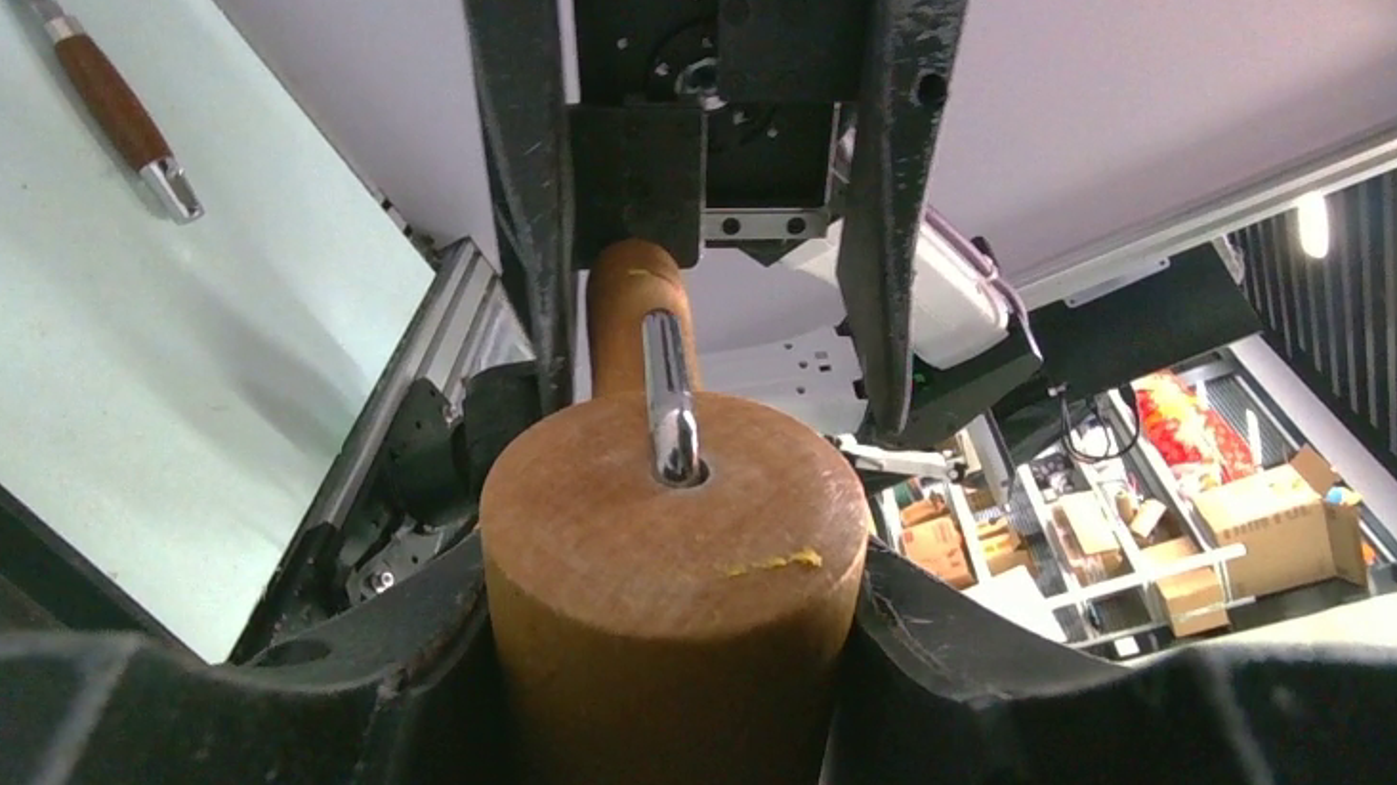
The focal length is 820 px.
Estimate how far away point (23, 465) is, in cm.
37.0
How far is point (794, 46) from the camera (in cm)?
21.4
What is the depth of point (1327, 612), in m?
3.840
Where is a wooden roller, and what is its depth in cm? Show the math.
Position in the image: (672, 591)
Opposite edges: (485, 545), (863, 545)
Span in the image = 863 - 485 = 378 px
Real span: about 3.8 cm
Depth = focal length * real span / span in the image = 820 * 3.8 / 378 = 8.2 cm
